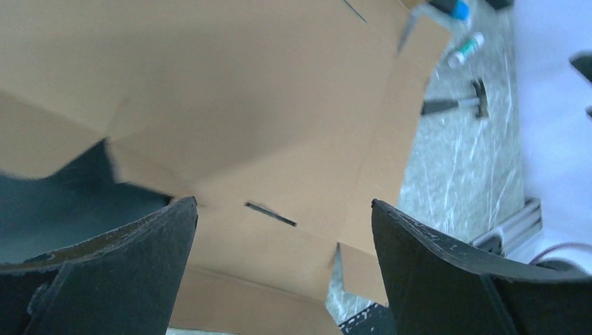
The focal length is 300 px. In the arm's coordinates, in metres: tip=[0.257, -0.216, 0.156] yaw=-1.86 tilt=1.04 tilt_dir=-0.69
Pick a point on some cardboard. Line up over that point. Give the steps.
Cardboard: at (249, 98)
Going straight down, the gripper lands at: (208, 193)
Error right in the picture ~ 0.041 m
Error up in the picture ~ 0.088 m
Picture right, in the arm's axes = (cos(yaw), sin(yaw)) = (cos(-1.86), sin(-1.86)) = (-0.285, -0.958)
Picture up, in the arm's axes = (-sin(yaw), cos(yaw)) = (0.958, -0.285)
Move = error right * picture right + error up * picture up = 0.041 * (-0.285, -0.958) + 0.088 * (0.958, -0.285) = (0.073, -0.064) m
Target = tip + move = (0.257, -0.216) + (0.073, -0.064) = (0.330, -0.280) m
Length of the move = sqrt(0.073**2 + (-0.064)**2) = 0.097 m
Lined up before the move (within 0.02 m)? 0.097 >= 0.02, so no
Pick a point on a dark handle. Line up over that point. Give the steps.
Dark handle: at (434, 106)
Going straight down, the gripper lands at: (208, 193)
Error right in the picture ~ 0.324 m
Error up in the picture ~ 0.117 m
Picture right, in the arm's axes = (cos(yaw), sin(yaw)) = (cos(-1.86), sin(-1.86)) = (-0.285, -0.958)
Picture up, in the arm's axes = (-sin(yaw), cos(yaw)) = (0.958, -0.285)
Move = error right * picture right + error up * picture up = 0.324 * (-0.285, -0.958) + 0.117 * (0.958, -0.285) = (0.020, -0.344) m
Target = tip + move = (0.257, -0.216) + (0.020, -0.344) = (0.277, -0.560) m
Length of the move = sqrt(0.020**2 + (-0.344)**2) = 0.345 m
Lined up before the move (within 0.02 m)? 0.345 >= 0.02, so no
